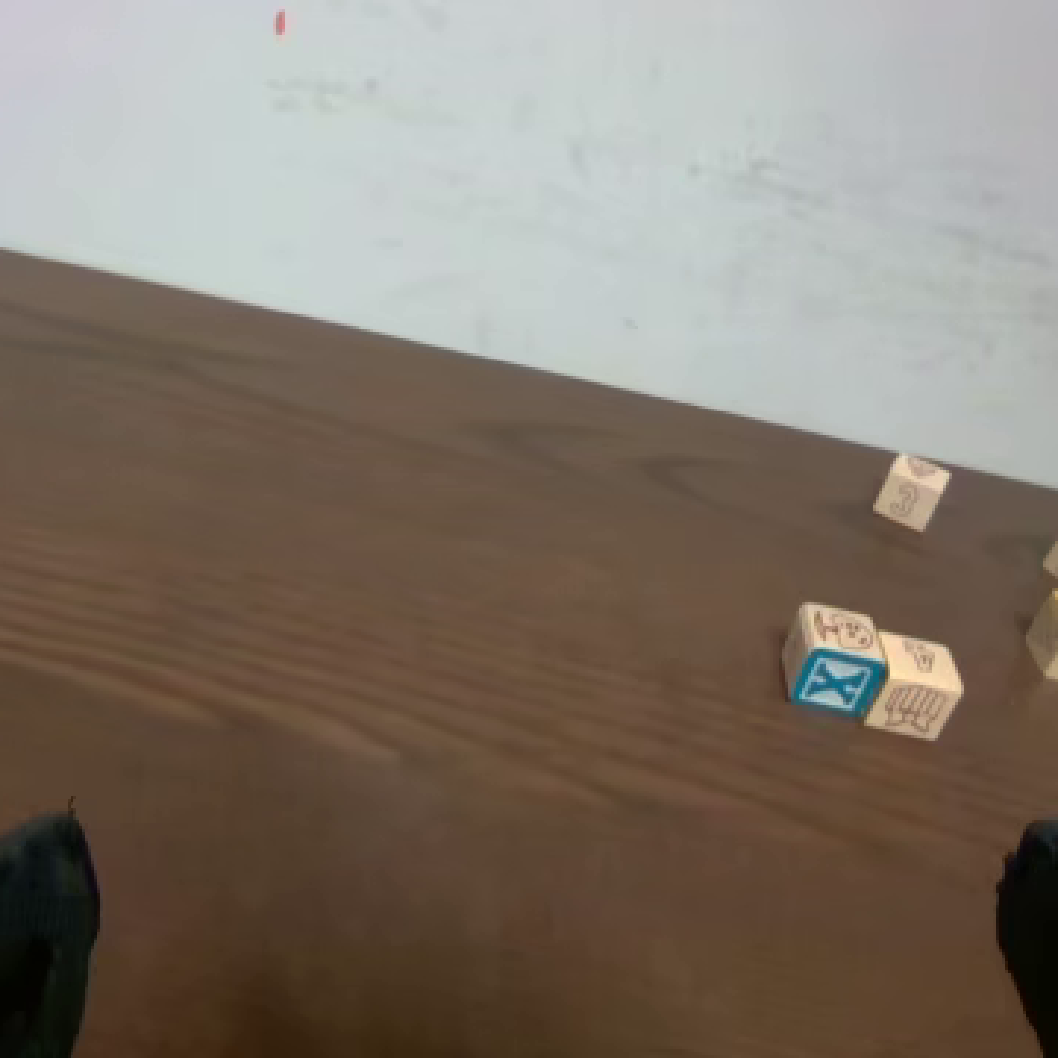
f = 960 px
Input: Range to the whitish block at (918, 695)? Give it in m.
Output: 0.37 m.
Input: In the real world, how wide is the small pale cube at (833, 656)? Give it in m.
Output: 0.04 m.
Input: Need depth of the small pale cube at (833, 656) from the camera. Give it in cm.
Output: 37 cm.
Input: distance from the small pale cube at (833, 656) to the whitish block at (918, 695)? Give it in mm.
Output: 36 mm.
